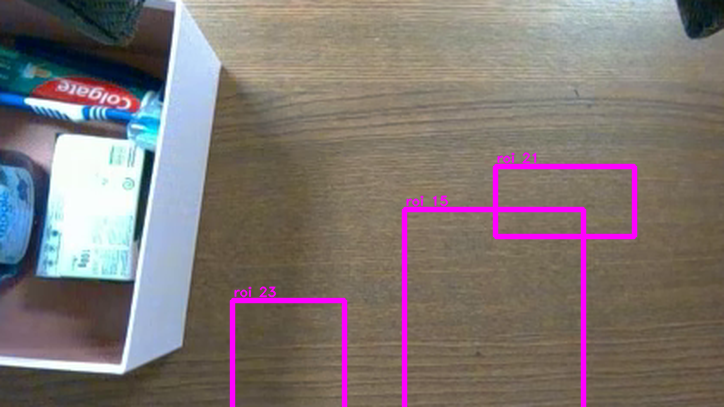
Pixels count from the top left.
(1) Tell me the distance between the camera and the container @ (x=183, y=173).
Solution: The camera is 329 mm from the container @ (x=183, y=173).
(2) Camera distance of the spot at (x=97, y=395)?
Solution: 362 mm or so.
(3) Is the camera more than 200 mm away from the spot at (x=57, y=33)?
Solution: Yes
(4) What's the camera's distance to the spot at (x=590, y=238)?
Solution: Its depth is about 382 mm.
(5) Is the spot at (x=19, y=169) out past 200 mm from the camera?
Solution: Yes
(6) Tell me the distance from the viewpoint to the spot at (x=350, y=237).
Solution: It's about 377 mm away.
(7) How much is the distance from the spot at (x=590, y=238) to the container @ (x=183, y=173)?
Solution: Approximately 271 mm.
